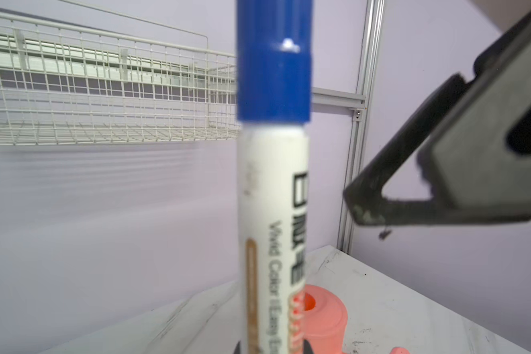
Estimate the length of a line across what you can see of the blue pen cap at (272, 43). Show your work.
True size ≈ 1.2 cm
Edges: (237, 43), (310, 44)
Size in the image = √((310 - 237)² + (44 - 43)²) = 73 px
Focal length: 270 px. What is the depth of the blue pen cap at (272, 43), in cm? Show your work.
Depth = focal length · true size / size in the image = 270 · 1.2 / 73 = 4.4 cm
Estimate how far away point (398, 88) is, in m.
0.639
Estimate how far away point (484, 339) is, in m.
0.479
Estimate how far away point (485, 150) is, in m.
0.056
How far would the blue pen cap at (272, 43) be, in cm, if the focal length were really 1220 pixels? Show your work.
Depth = focal length · true size / size in the image = 1220 · 1.2 / 73 = 20.1 cm
